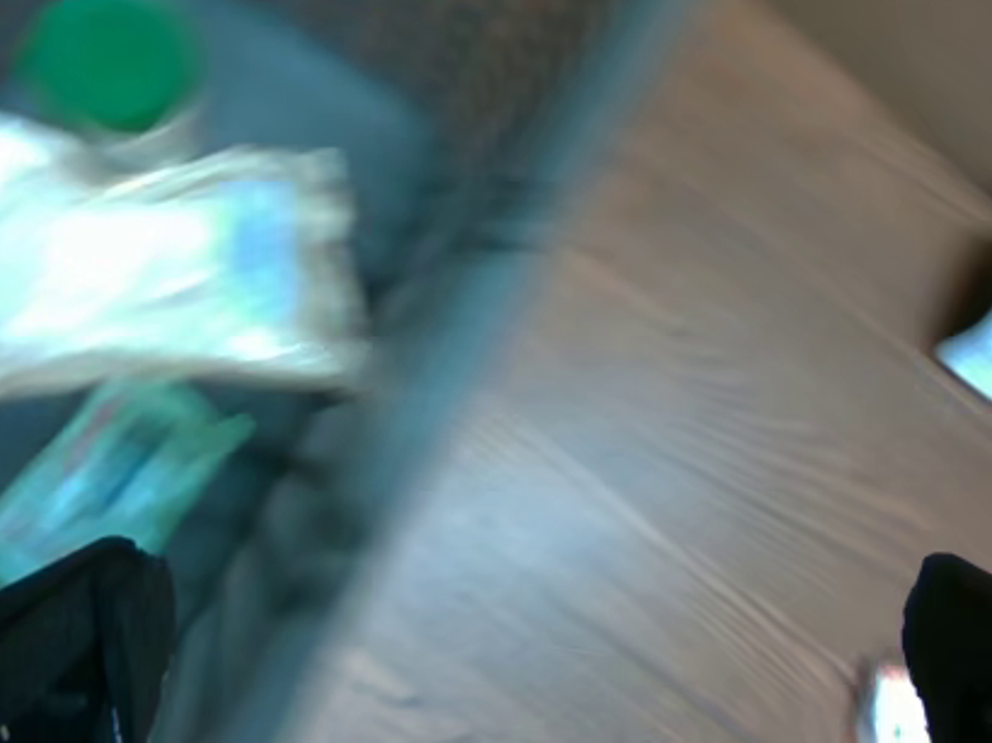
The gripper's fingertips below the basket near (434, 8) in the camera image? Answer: yes
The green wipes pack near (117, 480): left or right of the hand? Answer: left
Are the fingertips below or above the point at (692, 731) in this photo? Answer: above
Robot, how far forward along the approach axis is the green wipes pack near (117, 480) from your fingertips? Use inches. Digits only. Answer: 9.3
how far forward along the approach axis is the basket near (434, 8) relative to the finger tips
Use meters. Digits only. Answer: 0.358
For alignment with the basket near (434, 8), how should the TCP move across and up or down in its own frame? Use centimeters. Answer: left: 5.0; up: 3.4
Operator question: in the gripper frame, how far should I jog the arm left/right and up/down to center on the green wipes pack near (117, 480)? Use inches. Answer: left: 8.0; down: 6.7
